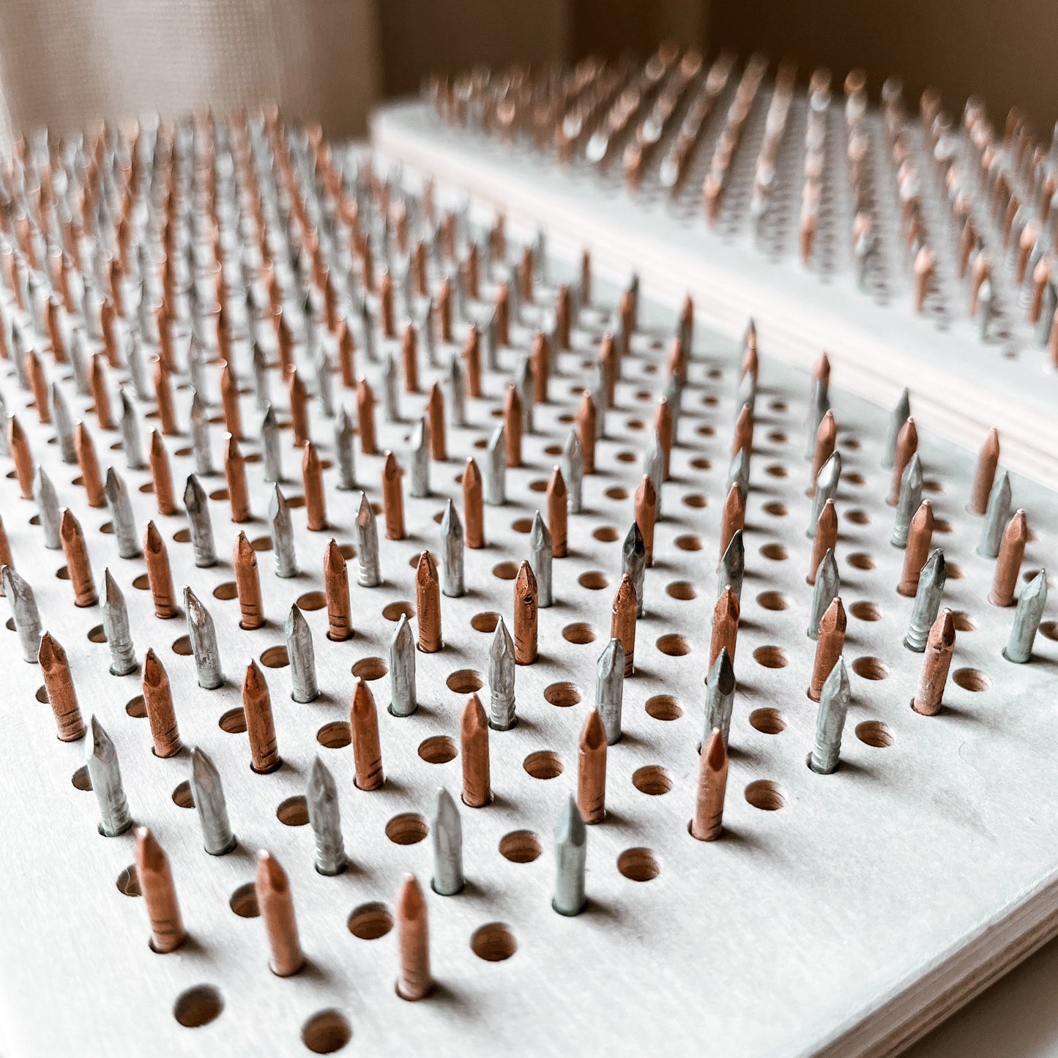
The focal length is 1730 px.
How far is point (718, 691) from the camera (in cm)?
17.5
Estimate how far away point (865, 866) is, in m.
0.165
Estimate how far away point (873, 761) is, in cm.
17.8
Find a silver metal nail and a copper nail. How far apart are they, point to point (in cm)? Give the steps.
Silver metal nail: pixel (570, 860), depth ≈ 15.7 cm
Copper nail: pixel (277, 917), depth ≈ 15.2 cm
Gap in the image plane ≈ 2.6 cm
Depth gap = 15.7 - 15.2 = 0.5 cm
Distance = sqrt(gap in the image plane^2 + depth gap^2) = sqrt(2.6^2 + 0.5^2) = 2.6 cm
